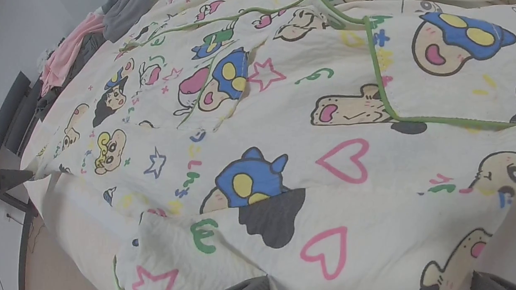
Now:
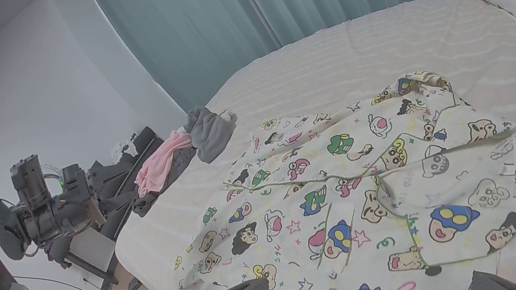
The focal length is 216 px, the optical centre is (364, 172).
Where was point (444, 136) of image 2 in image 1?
out of view
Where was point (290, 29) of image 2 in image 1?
out of view
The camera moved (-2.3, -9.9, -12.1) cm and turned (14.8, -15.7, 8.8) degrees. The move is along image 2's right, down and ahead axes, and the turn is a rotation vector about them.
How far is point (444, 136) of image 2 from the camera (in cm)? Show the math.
In image 1: out of view, so can't triangulate
Depth ≈ 29.5 cm
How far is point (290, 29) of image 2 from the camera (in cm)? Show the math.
In image 1: out of view, so can't triangulate
Depth ≈ 140.9 cm
